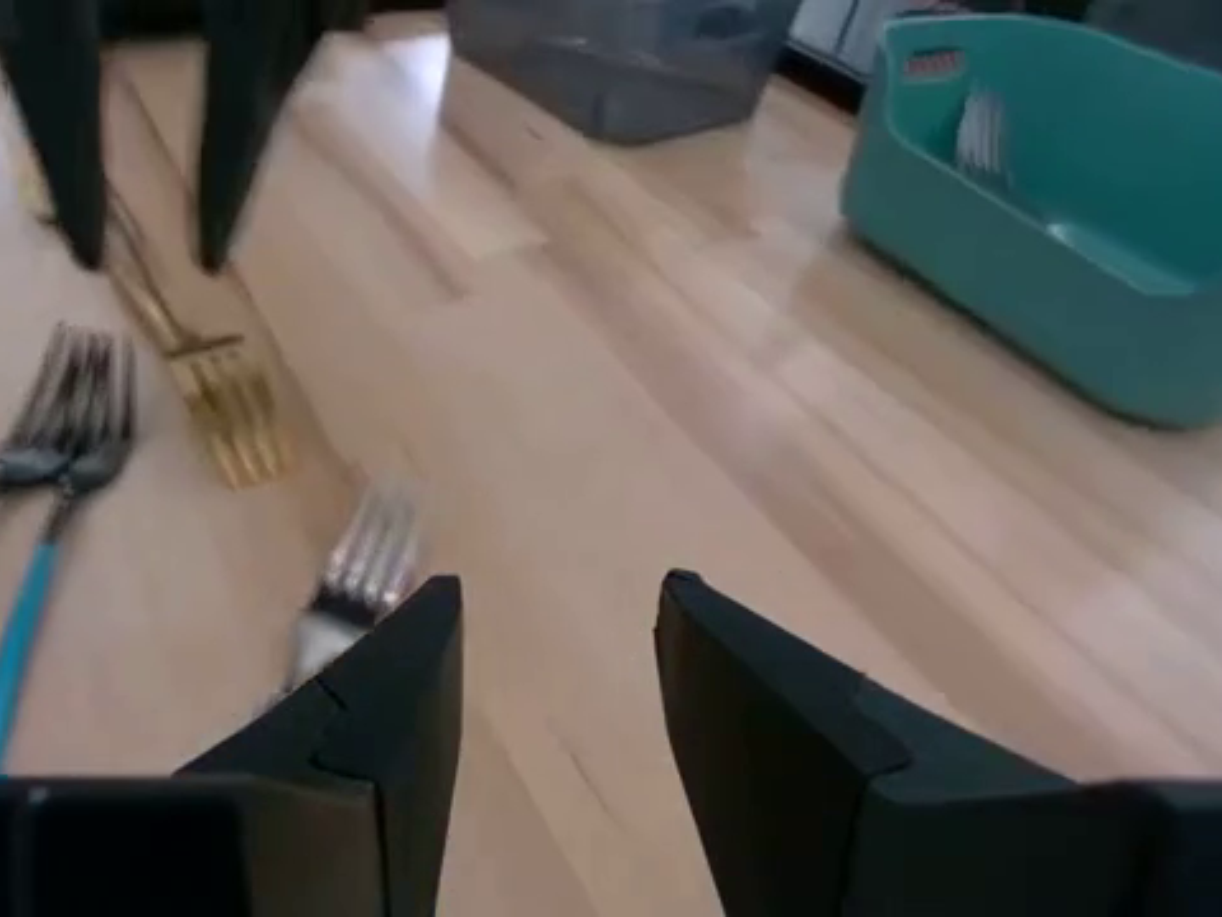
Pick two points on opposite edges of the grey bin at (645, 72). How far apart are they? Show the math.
Actual size ≈ 16.0 cm
Edge pixels: (490, 72), (770, 72)
Apparent size = 770 - 490 = 280 px
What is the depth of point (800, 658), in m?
0.08
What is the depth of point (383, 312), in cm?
31.9
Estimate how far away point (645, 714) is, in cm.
20.5
